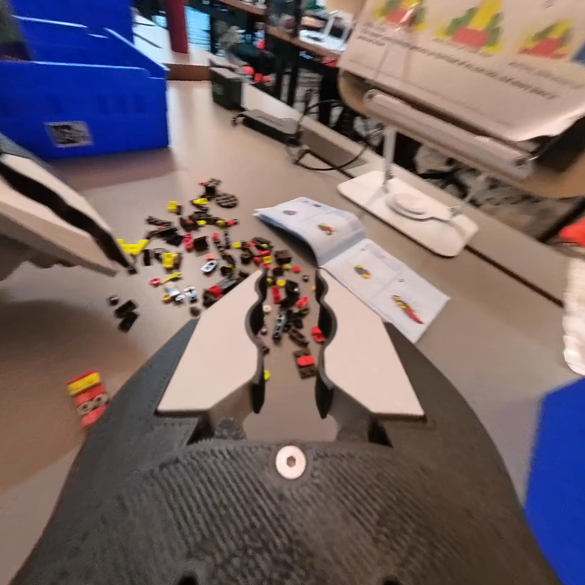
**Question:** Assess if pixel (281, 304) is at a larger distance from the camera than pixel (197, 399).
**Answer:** yes

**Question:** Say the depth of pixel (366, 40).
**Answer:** 31.6 cm

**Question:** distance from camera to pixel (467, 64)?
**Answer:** 26.9 cm

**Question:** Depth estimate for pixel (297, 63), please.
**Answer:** 175.8 cm

